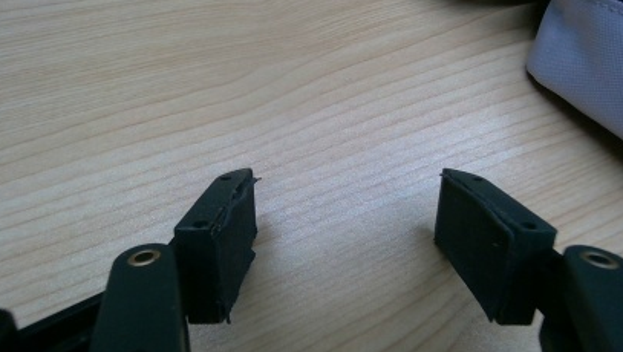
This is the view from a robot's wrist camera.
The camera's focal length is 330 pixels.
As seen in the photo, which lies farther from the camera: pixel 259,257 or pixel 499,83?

pixel 499,83

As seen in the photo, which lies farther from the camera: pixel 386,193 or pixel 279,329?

pixel 386,193

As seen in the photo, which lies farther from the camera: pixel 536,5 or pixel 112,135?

pixel 536,5

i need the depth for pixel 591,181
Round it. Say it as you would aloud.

twelve centimetres

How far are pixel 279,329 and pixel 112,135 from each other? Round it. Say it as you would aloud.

ten centimetres

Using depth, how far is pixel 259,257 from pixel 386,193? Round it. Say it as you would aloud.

five centimetres

